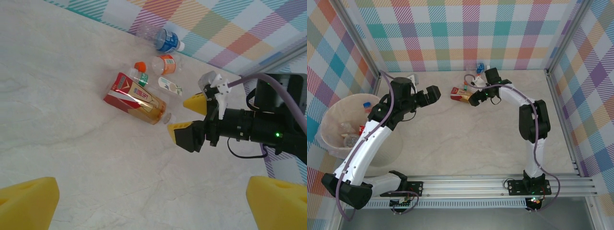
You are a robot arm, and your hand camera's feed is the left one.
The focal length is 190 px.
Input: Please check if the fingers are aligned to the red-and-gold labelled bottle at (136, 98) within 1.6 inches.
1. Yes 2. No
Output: 2
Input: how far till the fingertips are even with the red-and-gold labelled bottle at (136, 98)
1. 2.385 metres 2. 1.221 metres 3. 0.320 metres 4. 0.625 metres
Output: 3
